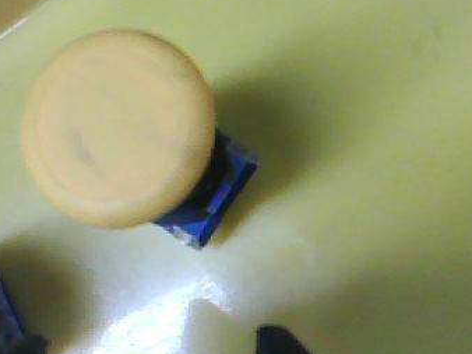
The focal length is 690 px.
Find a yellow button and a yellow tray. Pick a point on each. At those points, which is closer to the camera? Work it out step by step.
Yellow button: pixel (120, 115), depth ≈ 12.8 cm
Yellow tray: pixel (391, 38), depth ≈ 19.3 cm
Compare the depths: 12.8 < 19.3
Closer: yellow button
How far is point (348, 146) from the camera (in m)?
0.193
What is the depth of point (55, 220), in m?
0.210
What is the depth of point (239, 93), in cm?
20.2
